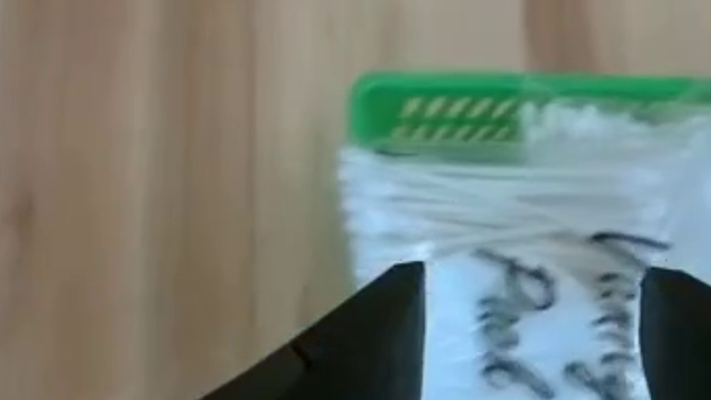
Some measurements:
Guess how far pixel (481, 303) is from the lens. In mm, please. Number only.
155
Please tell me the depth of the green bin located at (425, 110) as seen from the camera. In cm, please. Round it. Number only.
19
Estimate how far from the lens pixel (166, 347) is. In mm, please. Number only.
228
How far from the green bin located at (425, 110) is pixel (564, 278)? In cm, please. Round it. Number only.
6
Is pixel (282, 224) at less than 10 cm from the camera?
No
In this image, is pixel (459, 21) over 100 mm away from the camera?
Yes
